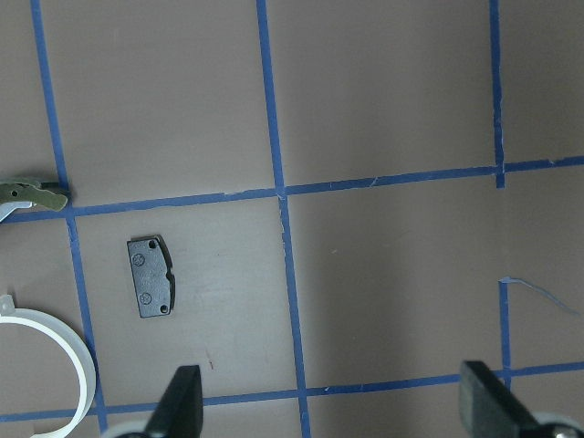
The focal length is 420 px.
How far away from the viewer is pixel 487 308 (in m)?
0.486

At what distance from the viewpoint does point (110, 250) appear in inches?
18.94

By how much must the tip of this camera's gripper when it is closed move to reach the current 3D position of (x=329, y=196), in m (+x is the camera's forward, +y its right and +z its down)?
(0.311, 0.027, -0.084)

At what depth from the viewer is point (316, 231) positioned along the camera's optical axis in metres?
0.476

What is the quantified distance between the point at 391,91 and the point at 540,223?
22.3 centimetres

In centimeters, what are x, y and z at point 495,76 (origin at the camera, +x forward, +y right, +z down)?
(45.3, 21.6, -15.5)

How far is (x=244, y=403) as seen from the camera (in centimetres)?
50.3

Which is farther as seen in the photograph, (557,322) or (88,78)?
(557,322)

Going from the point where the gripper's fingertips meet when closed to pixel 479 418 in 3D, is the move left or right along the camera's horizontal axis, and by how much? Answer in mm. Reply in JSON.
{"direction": "right", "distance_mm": 44}

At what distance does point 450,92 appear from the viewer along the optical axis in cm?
45.6

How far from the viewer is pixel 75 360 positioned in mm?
471

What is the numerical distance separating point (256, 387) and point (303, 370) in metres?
0.059

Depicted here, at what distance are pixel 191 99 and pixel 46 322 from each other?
0.299 metres

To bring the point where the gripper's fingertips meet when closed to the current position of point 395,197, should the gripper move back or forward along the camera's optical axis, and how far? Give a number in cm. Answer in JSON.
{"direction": "forward", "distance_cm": 31.0}

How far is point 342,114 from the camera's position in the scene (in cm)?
46.0

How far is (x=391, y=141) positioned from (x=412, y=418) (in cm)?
32.6

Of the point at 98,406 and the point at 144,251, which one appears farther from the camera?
the point at 98,406

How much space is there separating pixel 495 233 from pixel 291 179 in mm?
236

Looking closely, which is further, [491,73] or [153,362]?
[153,362]

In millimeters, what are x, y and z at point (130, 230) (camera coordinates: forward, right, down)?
(478, -186, 11)

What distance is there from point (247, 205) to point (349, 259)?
130 mm

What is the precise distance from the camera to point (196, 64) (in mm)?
454

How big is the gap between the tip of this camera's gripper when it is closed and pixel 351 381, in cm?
36.7

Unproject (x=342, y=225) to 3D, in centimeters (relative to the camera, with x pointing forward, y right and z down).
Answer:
(47.5, 5.4, 0.6)

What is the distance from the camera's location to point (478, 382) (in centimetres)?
13.0
